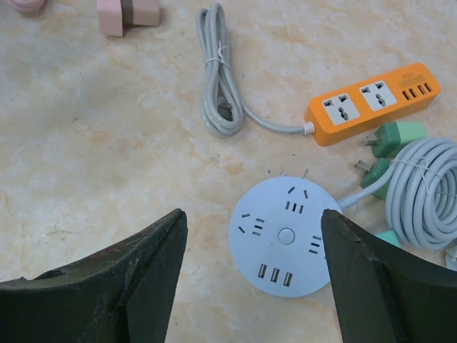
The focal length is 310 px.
Sorting the orange socket strip and the round white socket by pixel x in ascending order, which comes first, the round white socket or the orange socket strip? the round white socket
Which appears later when sweeping across the photo from left to right, the round white socket or the orange socket strip? the orange socket strip
Would a line sliding down from the top of the photo reach the round white socket before the orange socket strip? no
